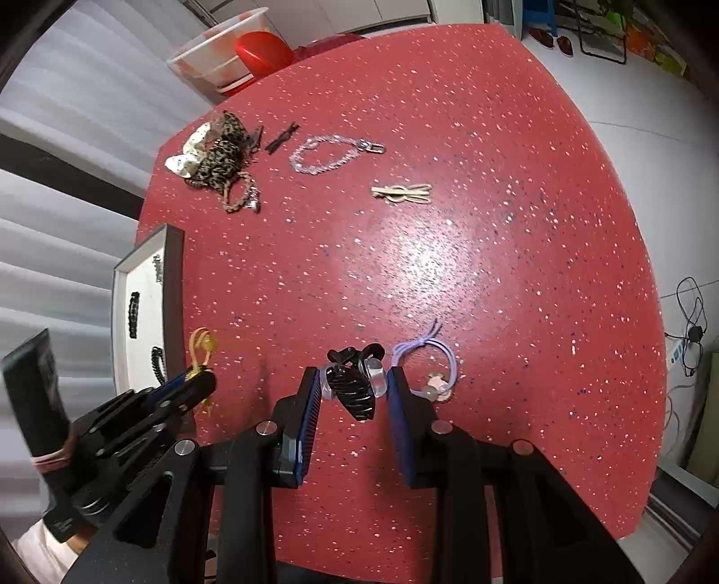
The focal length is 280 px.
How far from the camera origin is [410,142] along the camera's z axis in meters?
0.252

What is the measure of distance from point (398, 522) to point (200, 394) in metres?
0.214

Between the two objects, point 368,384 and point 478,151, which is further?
point 478,151

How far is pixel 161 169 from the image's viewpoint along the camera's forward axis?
0.439m

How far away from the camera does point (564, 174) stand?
192 millimetres

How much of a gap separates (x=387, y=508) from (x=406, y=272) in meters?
0.223

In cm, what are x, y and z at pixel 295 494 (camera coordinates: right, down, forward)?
(-6.1, 20.1, 24.2)

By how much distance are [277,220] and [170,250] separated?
0.177 metres

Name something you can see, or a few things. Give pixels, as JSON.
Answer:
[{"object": "lilac hair tie", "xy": [427, 360]}]

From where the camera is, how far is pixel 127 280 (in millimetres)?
411

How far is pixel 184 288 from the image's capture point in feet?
1.103

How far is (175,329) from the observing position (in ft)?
1.025

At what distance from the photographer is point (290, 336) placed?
0.267 metres

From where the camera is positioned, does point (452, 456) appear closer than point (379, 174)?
Yes

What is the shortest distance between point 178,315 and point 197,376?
0.621ft

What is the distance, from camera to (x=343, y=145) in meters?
0.279

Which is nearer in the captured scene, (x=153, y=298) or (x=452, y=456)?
(x=452, y=456)

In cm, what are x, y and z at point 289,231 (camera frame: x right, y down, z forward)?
(-6.7, -8.1, 28.5)
